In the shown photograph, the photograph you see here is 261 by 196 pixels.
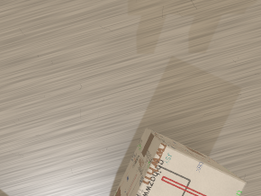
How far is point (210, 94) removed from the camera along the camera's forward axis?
0.341 m

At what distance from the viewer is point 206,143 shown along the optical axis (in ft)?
1.119

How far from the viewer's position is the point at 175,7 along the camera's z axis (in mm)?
338

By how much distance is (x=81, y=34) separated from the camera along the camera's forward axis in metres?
0.335

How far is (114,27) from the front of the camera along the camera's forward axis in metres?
0.336

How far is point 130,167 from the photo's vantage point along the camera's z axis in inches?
12.42

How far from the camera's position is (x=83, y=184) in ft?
1.107
